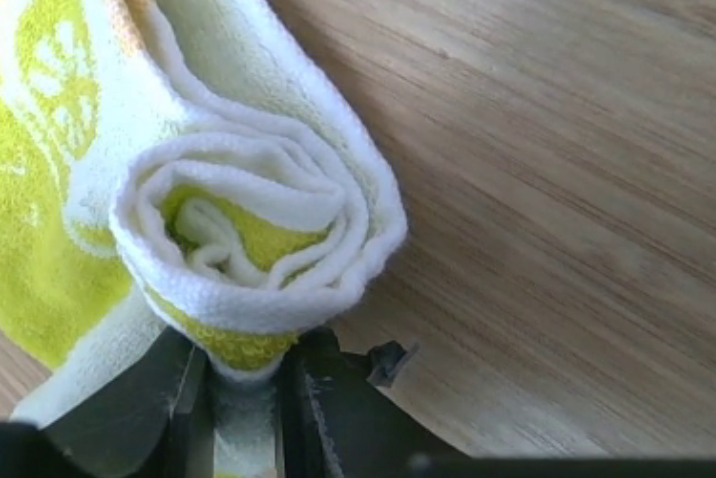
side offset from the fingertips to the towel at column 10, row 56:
left by 2.0 inches
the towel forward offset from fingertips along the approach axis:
1.9 inches
